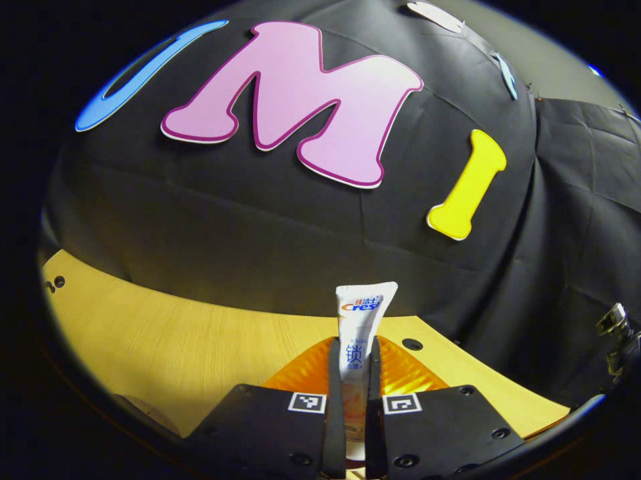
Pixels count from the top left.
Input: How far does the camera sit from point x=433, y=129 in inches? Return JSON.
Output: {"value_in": 12.2}
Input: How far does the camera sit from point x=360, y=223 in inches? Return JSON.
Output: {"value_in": 14.0}
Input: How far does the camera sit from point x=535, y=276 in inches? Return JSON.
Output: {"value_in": 18.4}
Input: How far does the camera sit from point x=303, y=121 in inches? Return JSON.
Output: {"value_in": 10.3}
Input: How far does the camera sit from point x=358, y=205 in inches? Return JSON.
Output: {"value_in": 13.4}
